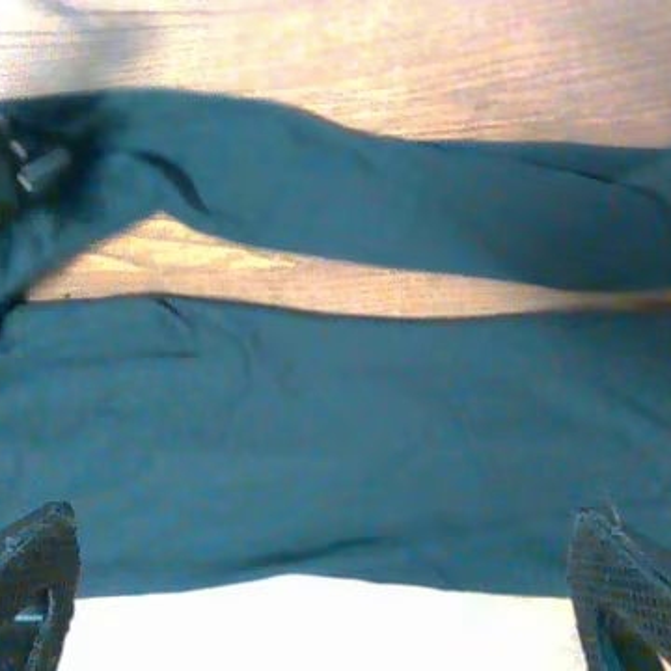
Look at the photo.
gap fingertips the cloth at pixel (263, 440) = 252 millimeters
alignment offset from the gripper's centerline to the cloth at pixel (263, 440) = left 35 millimeters, down 127 millimeters
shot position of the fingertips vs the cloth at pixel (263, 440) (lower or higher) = lower
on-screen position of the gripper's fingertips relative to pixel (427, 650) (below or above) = above
